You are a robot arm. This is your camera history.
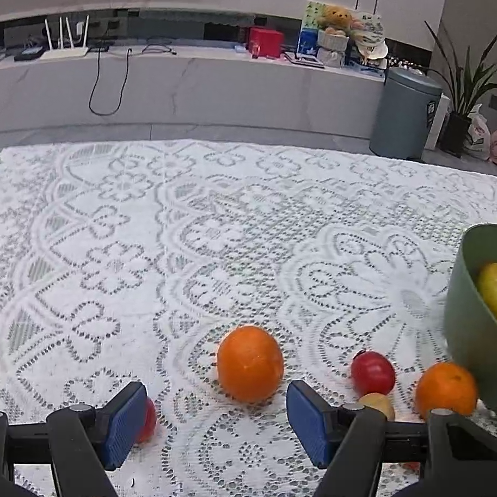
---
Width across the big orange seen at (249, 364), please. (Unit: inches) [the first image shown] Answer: 1.7 inches
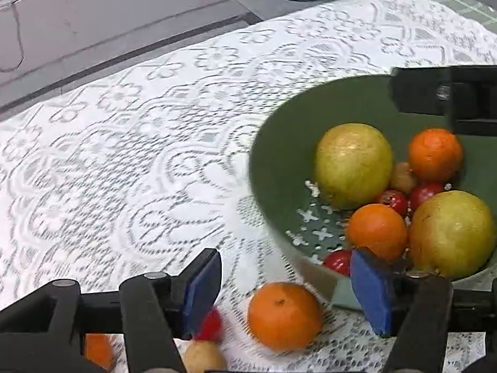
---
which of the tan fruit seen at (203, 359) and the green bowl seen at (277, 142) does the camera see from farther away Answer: the green bowl
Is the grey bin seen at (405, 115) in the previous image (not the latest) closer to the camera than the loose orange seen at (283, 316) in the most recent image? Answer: no
